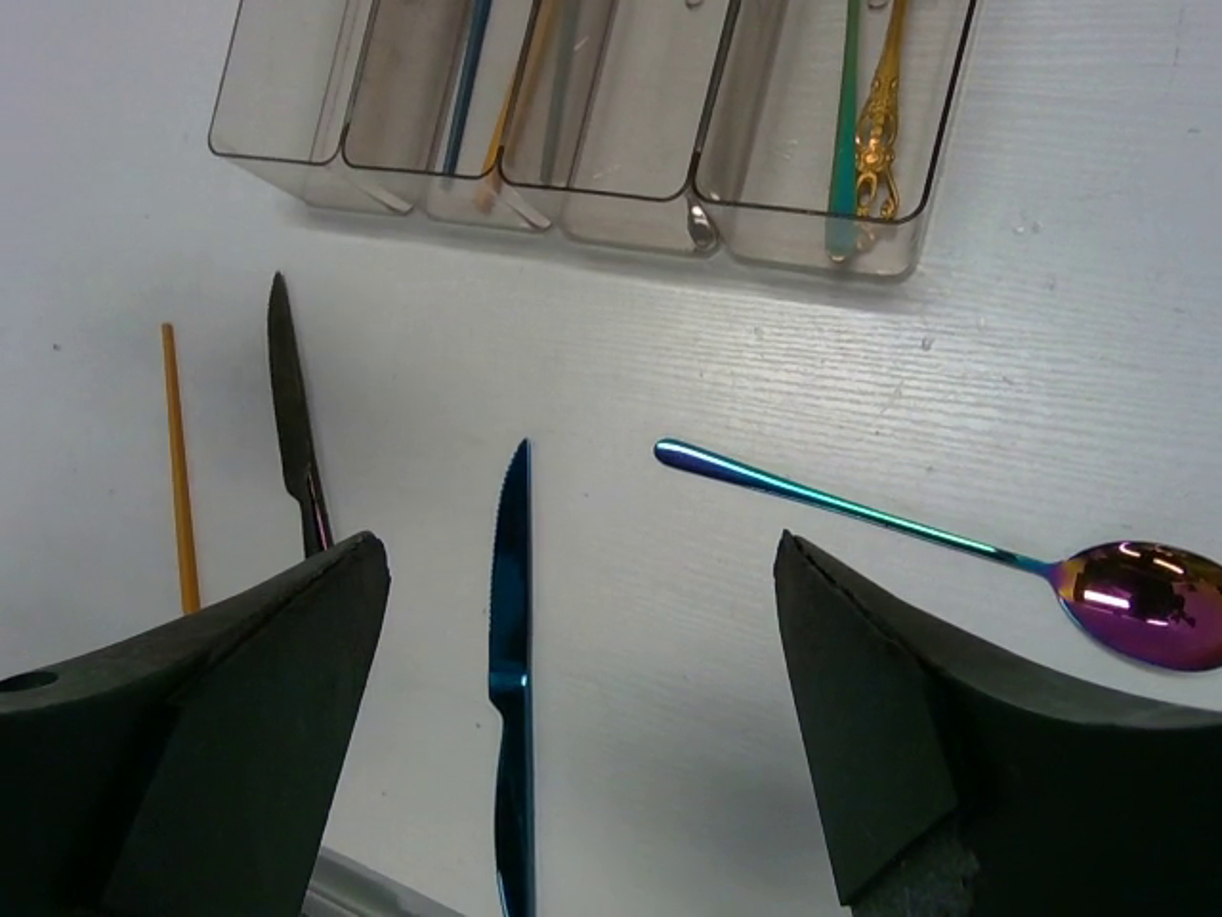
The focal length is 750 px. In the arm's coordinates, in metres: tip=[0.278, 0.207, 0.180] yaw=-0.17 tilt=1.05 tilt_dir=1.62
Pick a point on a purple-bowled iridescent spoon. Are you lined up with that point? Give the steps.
Purple-bowled iridescent spoon: pixel (898, 526)
Going straight down, the gripper lands at: (740, 559)
Error right in the image ≈ 0.061 m
Error up in the image ≈ 0.012 m
Image right, in the arm's axes = (cos(yaw), sin(yaw)) = (cos(-0.17), sin(-0.17)) = (0.986, -0.169)
Image up, in the arm's axes = (-sin(yaw), cos(yaw)) = (0.169, 0.986)
Move = error right × image right + error up × image up = 0.061 × (0.986, -0.169) + 0.012 × (0.169, 0.986) = (0.062, 0.002) m
Target = tip + move = (0.278, 0.207) + (0.062, 0.002) = (0.340, 0.209) m
Length of the move = √(0.062² + 0.002²) = 0.062 m
Lined up (within 0.02 m)? 0.062 ≥ 0.02, so no
